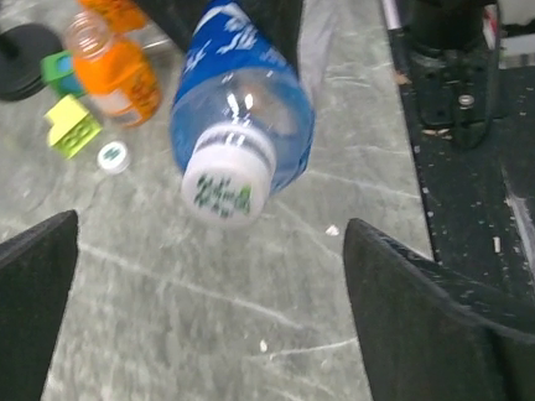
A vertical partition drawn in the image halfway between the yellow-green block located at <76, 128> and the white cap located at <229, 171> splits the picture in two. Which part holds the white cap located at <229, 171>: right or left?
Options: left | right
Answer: right
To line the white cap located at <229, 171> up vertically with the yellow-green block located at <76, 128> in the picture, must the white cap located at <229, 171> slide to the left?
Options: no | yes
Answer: yes
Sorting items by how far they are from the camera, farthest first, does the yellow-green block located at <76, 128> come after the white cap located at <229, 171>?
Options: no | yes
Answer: no
